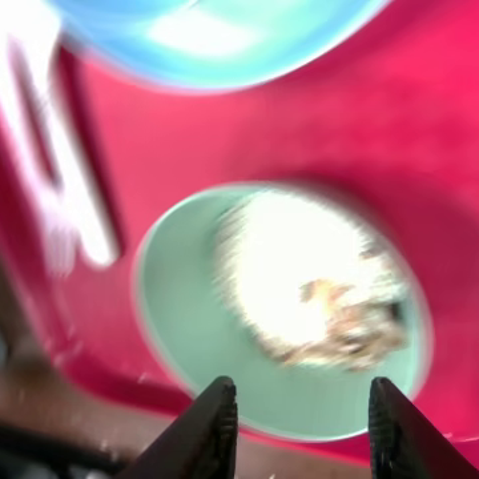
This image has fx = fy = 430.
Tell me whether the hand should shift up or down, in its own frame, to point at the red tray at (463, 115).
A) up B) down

A

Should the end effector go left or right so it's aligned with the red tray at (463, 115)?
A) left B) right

B

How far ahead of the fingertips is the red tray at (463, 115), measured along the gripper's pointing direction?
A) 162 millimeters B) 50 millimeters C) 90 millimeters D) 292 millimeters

C

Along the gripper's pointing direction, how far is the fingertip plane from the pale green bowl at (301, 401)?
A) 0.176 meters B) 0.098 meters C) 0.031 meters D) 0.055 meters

B

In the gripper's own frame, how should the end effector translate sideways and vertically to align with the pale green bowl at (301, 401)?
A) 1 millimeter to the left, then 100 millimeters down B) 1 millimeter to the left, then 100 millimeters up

A

